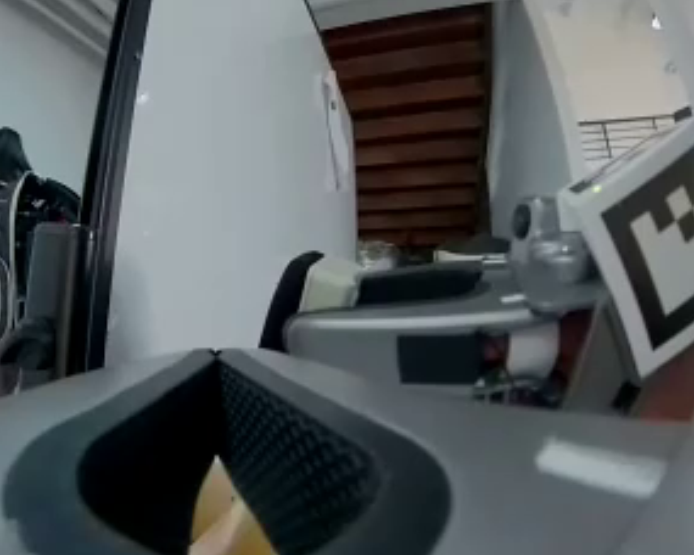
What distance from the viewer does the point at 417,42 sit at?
200.8cm

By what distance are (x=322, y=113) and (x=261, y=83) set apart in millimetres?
375

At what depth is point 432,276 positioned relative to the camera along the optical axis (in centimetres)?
21.7

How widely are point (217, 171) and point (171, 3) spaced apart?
0.469ft

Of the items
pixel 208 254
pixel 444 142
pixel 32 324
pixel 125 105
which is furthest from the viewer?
pixel 444 142

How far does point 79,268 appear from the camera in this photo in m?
0.14

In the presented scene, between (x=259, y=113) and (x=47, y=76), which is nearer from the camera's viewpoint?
(x=259, y=113)

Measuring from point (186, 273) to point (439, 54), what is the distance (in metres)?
2.33

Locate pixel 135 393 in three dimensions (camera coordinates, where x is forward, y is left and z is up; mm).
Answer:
(74, 44, -28)

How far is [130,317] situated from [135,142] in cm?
10.3

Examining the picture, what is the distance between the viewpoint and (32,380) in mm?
130

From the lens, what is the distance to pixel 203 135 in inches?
9.95

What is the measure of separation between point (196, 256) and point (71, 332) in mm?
128

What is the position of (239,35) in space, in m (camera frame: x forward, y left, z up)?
(0.311, 0.096, 0.246)

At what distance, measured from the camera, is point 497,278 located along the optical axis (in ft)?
0.62

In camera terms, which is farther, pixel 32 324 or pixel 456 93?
pixel 456 93

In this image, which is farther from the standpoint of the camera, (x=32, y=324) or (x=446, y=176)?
(x=446, y=176)

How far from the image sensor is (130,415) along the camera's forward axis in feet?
0.22

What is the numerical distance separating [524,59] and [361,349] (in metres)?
2.09

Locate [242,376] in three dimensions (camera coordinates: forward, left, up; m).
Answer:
(0.095, 0.025, -0.026)

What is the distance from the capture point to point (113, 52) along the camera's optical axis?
0.15 m

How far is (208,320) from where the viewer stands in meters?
0.29

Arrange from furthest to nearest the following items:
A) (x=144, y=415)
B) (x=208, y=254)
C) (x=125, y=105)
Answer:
(x=208, y=254) > (x=125, y=105) > (x=144, y=415)
